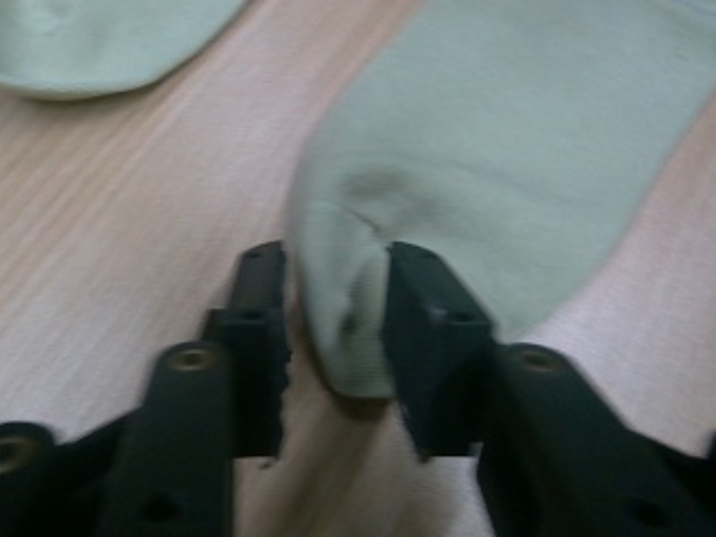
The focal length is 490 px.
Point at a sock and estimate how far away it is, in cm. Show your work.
Location: (491, 146)
Edges: (378, 56), (612, 247)
Size in pixels = √((612 − 378)² + (247 − 56)²) = 302 px
Physical size ≈ 7.9 cm
Depth = focal length × physical size / size in pixels = 490 × 7.9 / 302 = 12.8 cm
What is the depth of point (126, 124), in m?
0.134
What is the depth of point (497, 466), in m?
0.067
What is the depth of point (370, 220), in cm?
10.2
